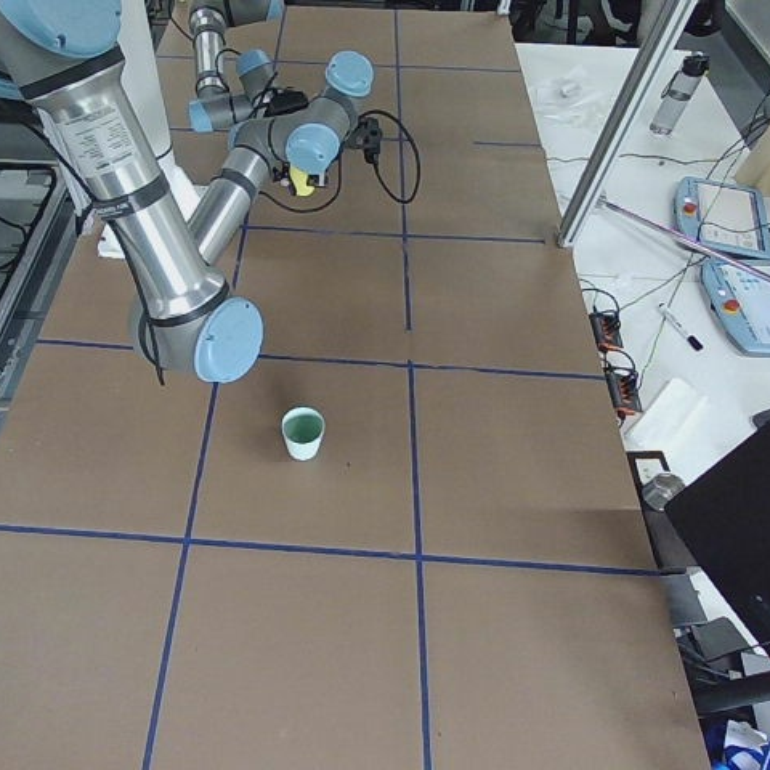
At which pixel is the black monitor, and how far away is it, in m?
(743, 526), 0.841 m
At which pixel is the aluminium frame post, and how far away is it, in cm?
(668, 28), 101.6 cm
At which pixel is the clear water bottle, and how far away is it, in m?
(682, 85), 1.810 m
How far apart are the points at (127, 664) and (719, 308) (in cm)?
150.8
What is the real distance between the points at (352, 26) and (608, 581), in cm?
193.9
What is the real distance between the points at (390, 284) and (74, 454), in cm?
77.0
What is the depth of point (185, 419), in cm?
116.1
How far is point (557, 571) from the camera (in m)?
0.992
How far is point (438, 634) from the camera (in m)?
0.937
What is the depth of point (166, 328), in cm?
76.8
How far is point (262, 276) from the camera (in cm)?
138.0
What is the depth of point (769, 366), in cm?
136.6
